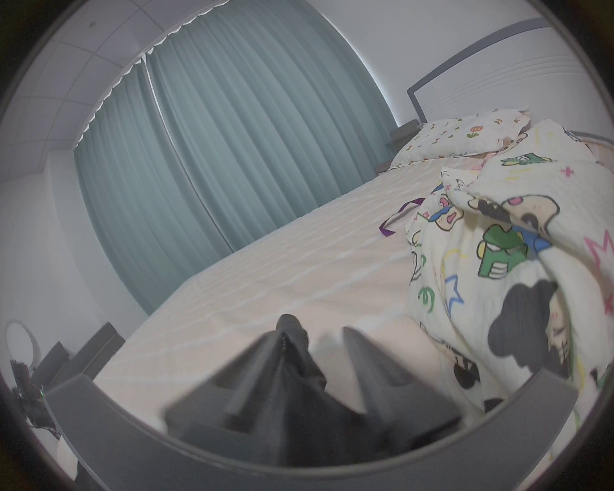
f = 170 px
Q1. Are the camera and the spot at pixel (232, 322) more than 10 cm apart? Answer in JSON.
A1. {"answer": true}

Q2. Could you estimate how far the spot at pixel (186, 152) is from the camera in centimeters? Answer in JSON.
A2. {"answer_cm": 104.0}

Q3. Is the camera more than 200 cm away from the spot at pixel (376, 160)? Answer in JSON.
A3. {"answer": false}

Q4. Camera-to-spot at pixel (268, 309) range in centimeters? Answer in JSON.
A4. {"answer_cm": 23.5}

